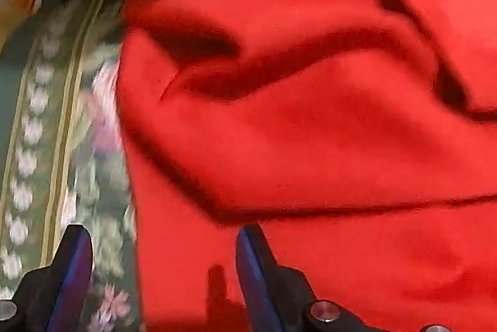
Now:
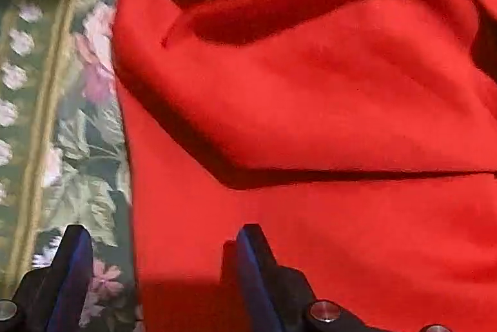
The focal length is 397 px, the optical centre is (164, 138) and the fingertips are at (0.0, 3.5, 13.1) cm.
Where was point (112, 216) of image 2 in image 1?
[120, 250]
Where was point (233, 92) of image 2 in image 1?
[223, 143]
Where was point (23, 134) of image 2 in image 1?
[43, 180]
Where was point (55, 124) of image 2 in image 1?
[69, 172]
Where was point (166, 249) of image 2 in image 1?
[165, 276]
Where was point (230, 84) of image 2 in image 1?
[220, 135]
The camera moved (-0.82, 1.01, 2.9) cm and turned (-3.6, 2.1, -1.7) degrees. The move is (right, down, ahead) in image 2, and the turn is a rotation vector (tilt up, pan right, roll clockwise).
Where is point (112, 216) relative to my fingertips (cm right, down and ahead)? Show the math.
Same point in image 1: (120, 250)
Lens distortion: small
Without the rotation = (120, 250) rotated by (3.6, -2.1, 1.7) degrees = (103, 222)
Disparity in x = 103 - 112 = -9 px, too small to triangulate
Depth by eye: about 15.8 cm
Right of the camera = (x - centre x) * depth / focal length = (112 - 164) * 15.8 / 397 = -2.1 cm
Down from the camera = (y - centre y) * depth / focal length = (216 - 138) * 15.8 / 397 = 3.1 cm
Offset = (right, down, depth) - fingertips = (-2.1, 3.1, 15.8) - (0.0, 3.5, 13.1) = (-2.1, -0.4, 2.7) cm
Between the fingers? no
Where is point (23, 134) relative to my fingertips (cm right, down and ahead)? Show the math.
Same point in image 1: (43, 180)
Lens distortion: too large to triangulate
Depth by eye: about 17.2 cm
Right of the camera: about -6.4 cm
Down from the camera: about -0.2 cm
Offset = (right, down, depth) - fingertips = (-6.4, -0.2, 17.2) - (0.0, 3.5, 13.1) = (-6.4, -3.7, 4.1) cm
Between the fingers? no
